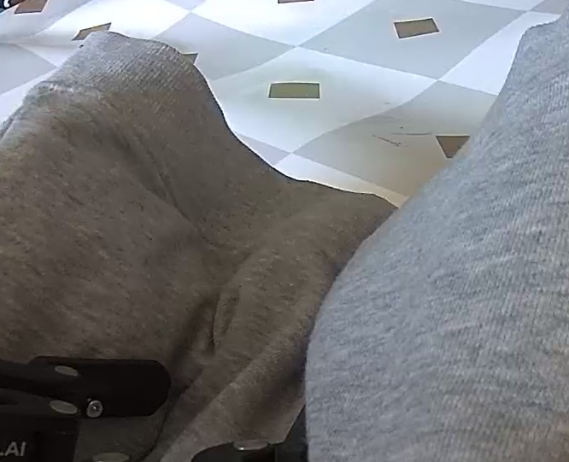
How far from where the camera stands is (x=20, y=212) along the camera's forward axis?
7.58 inches

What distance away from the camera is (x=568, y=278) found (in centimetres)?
8.7

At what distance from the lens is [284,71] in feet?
1.98

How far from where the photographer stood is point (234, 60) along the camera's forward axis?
649 millimetres

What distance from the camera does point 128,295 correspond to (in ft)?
0.61

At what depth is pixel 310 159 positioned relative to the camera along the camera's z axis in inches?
17.04

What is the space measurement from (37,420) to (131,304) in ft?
0.18

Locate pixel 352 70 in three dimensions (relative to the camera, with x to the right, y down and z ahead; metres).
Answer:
(0.062, -0.153, 0.593)

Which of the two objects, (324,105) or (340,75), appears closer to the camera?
(324,105)

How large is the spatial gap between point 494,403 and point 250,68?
0.58 meters

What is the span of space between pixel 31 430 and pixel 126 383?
3.8 cm

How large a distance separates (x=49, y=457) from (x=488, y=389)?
0.356 feet

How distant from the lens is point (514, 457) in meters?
0.08

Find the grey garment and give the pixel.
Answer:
(473, 272)

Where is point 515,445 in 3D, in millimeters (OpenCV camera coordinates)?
(30, 29, 78)

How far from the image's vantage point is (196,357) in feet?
0.60
